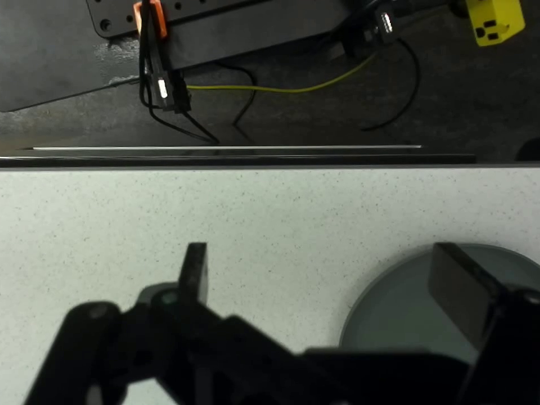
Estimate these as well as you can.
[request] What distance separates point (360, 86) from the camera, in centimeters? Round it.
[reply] 130
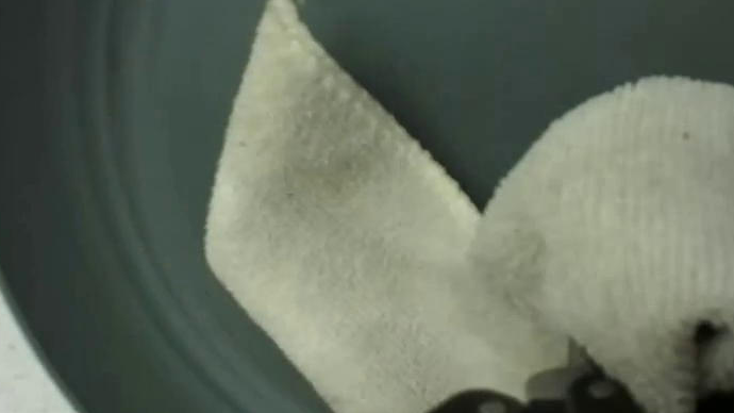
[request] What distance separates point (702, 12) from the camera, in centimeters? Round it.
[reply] 18
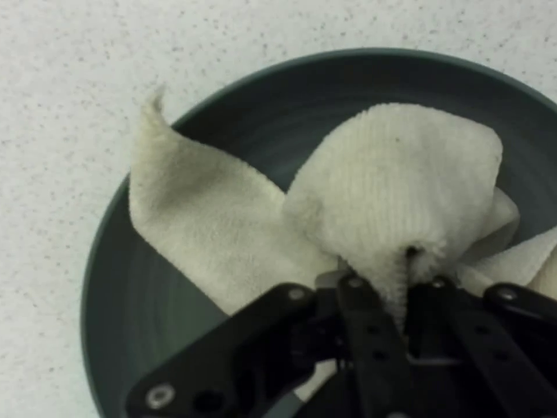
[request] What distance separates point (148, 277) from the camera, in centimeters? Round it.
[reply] 21
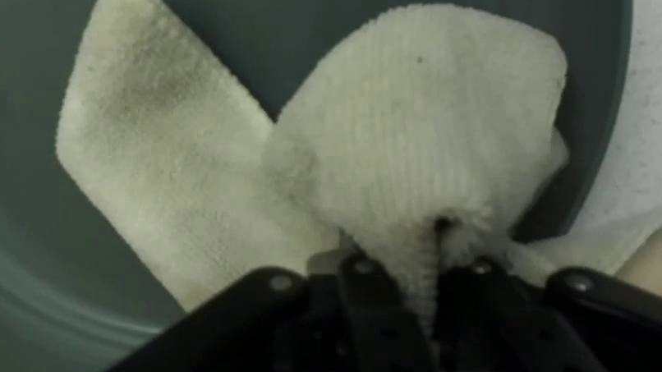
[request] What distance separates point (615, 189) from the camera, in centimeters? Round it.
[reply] 23
